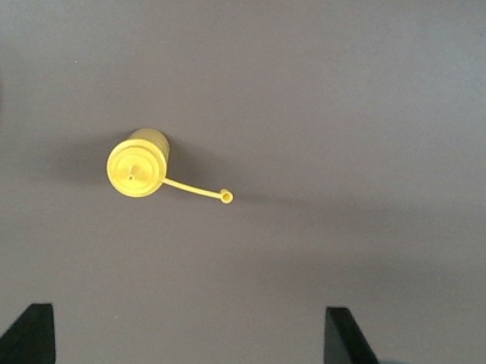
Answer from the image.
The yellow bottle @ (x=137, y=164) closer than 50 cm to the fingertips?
yes

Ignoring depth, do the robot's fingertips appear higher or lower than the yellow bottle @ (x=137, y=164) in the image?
lower

